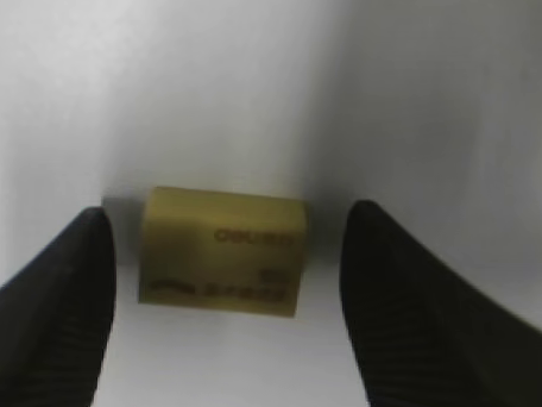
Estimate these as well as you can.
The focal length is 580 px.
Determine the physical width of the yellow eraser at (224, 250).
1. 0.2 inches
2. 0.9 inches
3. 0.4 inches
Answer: 2.
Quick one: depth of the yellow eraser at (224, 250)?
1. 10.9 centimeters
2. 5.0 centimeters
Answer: 1.
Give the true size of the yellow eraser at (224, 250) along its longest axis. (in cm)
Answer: 3.1 centimeters
